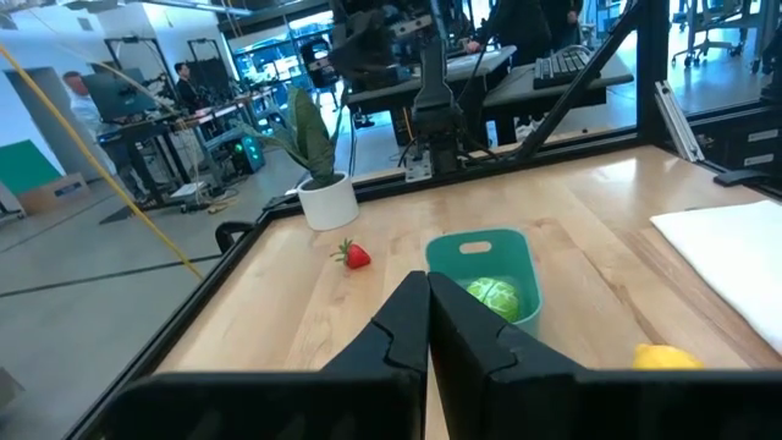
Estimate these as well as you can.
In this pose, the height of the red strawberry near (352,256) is 2.8 centimeters.
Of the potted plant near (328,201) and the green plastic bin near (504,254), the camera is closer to the green plastic bin.
